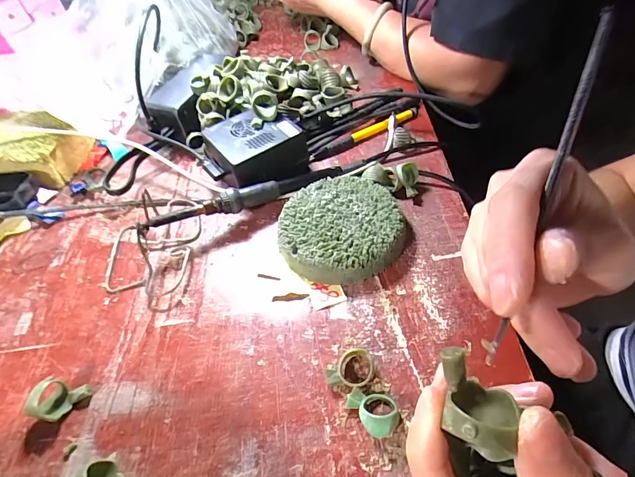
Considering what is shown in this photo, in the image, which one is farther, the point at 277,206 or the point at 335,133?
the point at 335,133

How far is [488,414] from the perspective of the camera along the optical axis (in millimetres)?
119

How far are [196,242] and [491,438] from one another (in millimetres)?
291

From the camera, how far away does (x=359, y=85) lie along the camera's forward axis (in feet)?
1.59

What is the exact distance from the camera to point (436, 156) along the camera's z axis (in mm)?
377

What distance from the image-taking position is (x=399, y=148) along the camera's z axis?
1.250 ft

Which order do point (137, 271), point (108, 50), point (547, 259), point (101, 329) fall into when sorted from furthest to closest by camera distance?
point (108, 50) > point (137, 271) > point (101, 329) > point (547, 259)

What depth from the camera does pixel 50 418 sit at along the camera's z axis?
241 mm

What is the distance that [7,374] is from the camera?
10.90 inches

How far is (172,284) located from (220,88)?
0.681 feet

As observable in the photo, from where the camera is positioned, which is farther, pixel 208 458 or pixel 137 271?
pixel 137 271

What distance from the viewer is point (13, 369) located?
278 millimetres

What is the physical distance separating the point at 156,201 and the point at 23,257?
0.12 metres

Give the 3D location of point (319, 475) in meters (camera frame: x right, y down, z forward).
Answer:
(0.002, 0.132, 0.208)

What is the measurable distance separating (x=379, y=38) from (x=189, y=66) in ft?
0.80

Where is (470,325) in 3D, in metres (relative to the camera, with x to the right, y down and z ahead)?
(0.107, 0.060, 0.253)

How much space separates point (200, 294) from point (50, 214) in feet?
0.65

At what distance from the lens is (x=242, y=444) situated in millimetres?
224

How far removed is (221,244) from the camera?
0.34 m

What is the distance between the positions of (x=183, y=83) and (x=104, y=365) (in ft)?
1.11

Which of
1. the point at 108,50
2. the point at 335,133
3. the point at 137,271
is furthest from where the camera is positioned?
the point at 108,50

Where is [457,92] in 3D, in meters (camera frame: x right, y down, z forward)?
(0.173, -0.179, 0.446)

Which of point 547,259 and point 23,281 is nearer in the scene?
point 547,259
